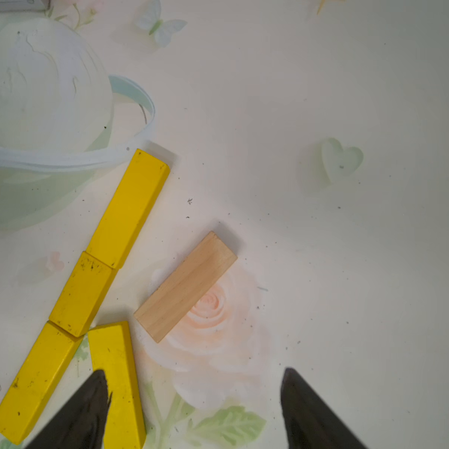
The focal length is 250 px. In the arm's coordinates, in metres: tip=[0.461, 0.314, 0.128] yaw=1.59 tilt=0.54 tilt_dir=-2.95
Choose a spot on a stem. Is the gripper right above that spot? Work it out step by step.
Stem: at (171, 415)
Spot straight below the gripper: (209, 308)
Error right in the picture ≈ -0.032 m
Error up in the picture ≈ -0.083 m
Picture right, in the arm's axes = (cos(yaw), sin(yaw)) = (cos(1.59), sin(1.59)) = (-0.019, 1.000)
Picture up, in the arm's axes = (-sin(yaw), cos(yaw)) = (-1.000, -0.019)
Move = error right × picture right + error up × picture up = -0.032 × (-0.019, 1.000) + (-0.083) × (-1.000, -0.019) = (0.084, -0.030) m
New position = tip + move = (0.461, 0.314) + (0.084, -0.030) = (0.545, 0.284) m
Distance to move = √(0.084² + (-0.030)²) = 0.089 m
Lined up (within 0.02 m)? 0.089 ≥ 0.02, so no
